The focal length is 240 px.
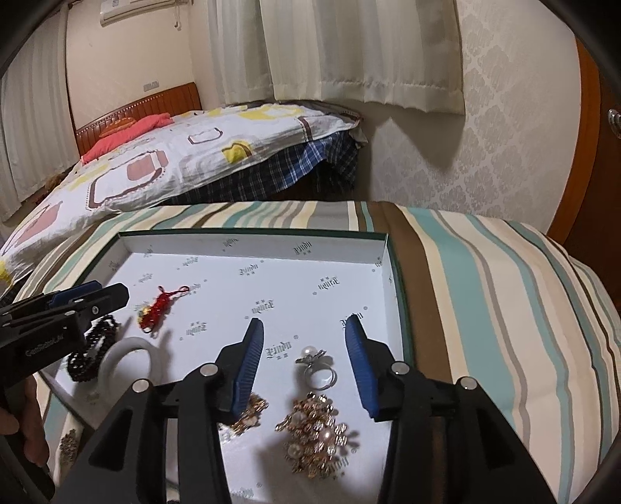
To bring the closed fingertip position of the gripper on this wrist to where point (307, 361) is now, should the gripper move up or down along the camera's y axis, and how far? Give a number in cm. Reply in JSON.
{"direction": "down", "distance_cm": 2.8}

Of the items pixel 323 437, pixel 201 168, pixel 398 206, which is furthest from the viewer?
pixel 201 168

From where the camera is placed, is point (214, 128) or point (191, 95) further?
point (191, 95)

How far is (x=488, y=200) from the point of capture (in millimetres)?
512

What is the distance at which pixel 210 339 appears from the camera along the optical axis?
0.561ft

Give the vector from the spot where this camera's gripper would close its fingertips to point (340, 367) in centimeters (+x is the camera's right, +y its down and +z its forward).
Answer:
(2.4, 3.2, 2.0)

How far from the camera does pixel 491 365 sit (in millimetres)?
128

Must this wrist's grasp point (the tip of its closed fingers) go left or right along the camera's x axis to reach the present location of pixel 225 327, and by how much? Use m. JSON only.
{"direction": "left", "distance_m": 0.063}

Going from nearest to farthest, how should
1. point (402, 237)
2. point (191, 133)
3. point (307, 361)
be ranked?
point (307, 361)
point (402, 237)
point (191, 133)

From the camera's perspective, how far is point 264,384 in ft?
0.473

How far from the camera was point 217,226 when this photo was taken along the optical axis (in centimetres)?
27.8

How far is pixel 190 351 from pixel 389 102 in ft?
2.579

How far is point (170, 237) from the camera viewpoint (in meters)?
0.238

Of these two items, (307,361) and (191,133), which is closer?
(307,361)

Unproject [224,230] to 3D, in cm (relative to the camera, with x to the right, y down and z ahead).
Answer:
(-7.8, -3.5, 22.6)

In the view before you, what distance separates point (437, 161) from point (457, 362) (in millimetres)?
674

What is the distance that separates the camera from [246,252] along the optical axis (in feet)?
0.768

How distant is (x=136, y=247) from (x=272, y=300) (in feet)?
0.693

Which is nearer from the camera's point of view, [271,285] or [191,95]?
[271,285]

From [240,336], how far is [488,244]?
0.974 feet

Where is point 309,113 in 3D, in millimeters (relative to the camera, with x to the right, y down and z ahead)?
(25, -555, 737)

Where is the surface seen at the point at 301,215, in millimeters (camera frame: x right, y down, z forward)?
(-1, -63, 296)

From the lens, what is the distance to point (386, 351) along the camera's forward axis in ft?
0.271

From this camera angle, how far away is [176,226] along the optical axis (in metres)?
0.293

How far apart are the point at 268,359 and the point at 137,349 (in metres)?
0.120

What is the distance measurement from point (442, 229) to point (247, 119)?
0.752m

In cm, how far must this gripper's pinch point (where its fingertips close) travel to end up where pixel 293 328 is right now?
4.8
